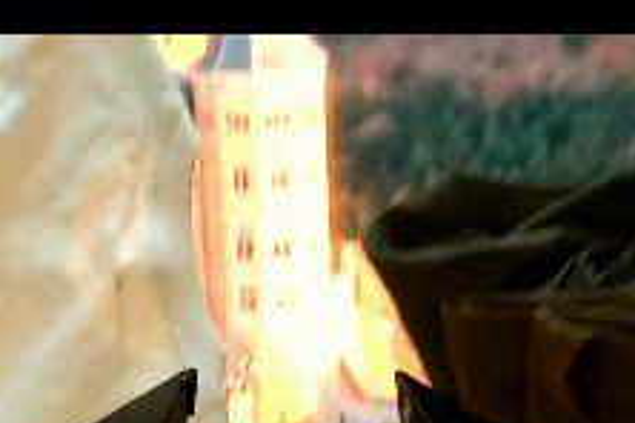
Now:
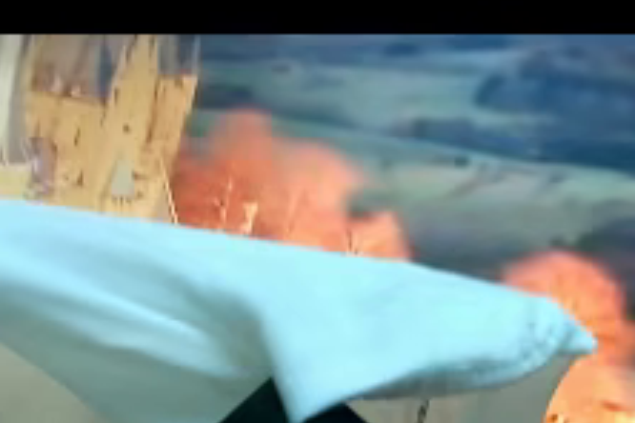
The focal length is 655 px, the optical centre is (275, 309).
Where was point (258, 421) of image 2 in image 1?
on the gripper
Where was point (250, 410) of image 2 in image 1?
on the gripper
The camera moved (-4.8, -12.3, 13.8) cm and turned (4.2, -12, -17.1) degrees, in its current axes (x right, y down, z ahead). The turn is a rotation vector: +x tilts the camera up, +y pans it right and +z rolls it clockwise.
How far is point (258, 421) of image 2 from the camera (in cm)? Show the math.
In image 1: it moves with the camera, so can't triangulate
Depth ≈ 13.2 cm
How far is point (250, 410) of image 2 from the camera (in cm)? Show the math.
In image 1: it moves with the camera, so can't triangulate
Depth ≈ 13.7 cm
